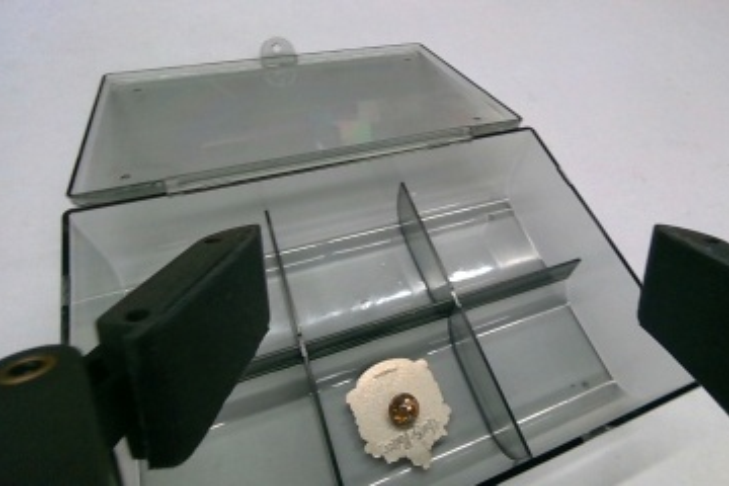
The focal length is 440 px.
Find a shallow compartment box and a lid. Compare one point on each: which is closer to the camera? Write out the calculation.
Shallow compartment box: pixel (533, 337), depth ~ 19.0 cm
Lid: pixel (209, 126), depth ~ 22.2 cm
Compare the depths: 19.0 < 22.2
Closer: shallow compartment box
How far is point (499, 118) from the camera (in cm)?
20.8
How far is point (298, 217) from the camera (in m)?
0.192
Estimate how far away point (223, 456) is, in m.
0.148
